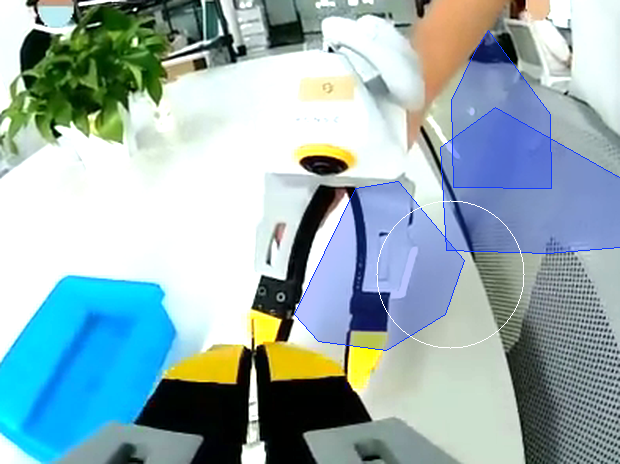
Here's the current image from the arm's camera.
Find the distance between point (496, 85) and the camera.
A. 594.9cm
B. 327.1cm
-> B. 327.1cm
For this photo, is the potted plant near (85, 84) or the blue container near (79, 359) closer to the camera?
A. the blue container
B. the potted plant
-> A. the blue container
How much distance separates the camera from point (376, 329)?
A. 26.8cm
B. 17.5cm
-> B. 17.5cm
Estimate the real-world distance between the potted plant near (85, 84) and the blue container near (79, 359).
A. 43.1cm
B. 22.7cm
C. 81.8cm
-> A. 43.1cm
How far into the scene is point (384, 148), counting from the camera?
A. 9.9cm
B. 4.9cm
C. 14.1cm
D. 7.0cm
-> C. 14.1cm
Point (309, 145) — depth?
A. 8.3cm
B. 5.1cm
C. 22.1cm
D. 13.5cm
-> D. 13.5cm
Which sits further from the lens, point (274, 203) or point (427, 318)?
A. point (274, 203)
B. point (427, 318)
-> B. point (427, 318)
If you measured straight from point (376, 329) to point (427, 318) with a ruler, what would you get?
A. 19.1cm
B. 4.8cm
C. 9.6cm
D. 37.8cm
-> C. 9.6cm
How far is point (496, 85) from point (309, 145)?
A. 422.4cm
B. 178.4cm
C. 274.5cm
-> A. 422.4cm
